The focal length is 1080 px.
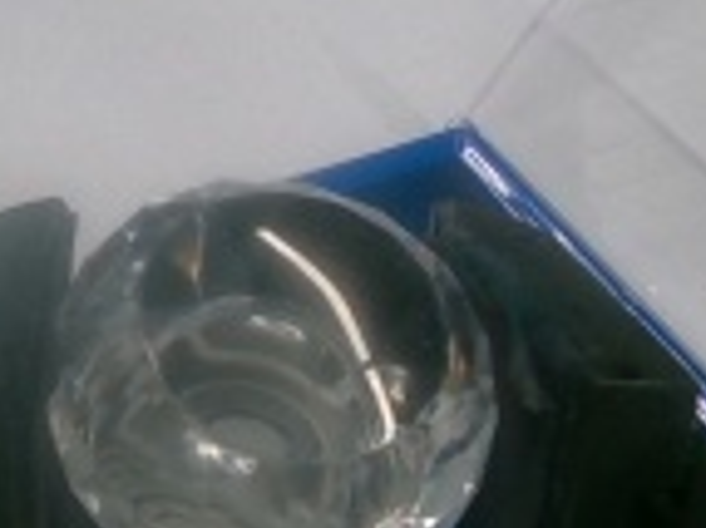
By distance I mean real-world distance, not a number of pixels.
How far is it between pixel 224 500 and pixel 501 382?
0.024 meters

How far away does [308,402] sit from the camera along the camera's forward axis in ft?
0.272

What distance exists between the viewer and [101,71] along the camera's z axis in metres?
0.312

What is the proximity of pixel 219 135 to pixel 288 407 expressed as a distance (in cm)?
23.1

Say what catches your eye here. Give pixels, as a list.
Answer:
- clear faceted stamp (269,387)

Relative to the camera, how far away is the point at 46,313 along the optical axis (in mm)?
84

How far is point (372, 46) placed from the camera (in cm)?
34.8

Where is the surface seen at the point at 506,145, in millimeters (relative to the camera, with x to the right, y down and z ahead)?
(43, -35, 329)

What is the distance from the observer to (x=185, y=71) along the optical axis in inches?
12.62

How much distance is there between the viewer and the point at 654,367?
3.20 inches

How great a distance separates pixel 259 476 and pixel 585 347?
2.6 cm

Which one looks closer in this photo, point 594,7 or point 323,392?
point 323,392

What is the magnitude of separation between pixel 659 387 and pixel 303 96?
25.5cm

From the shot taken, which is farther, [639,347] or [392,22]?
[392,22]

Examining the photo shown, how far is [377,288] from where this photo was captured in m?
0.088

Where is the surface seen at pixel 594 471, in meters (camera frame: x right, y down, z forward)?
(0.017, 0.015, 0.080)

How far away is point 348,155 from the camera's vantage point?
312 millimetres

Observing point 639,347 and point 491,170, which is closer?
point 639,347
